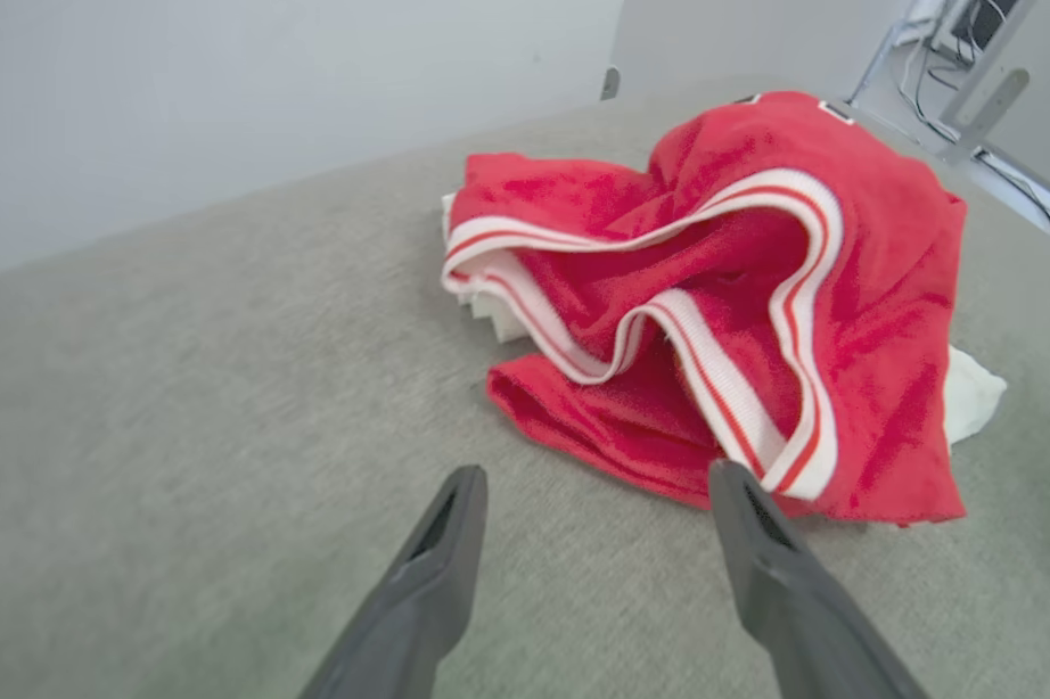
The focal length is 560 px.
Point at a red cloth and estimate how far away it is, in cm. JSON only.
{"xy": [724, 282], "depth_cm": 18.4}
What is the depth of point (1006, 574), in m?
0.22
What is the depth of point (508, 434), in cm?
19.3
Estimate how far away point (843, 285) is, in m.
0.18
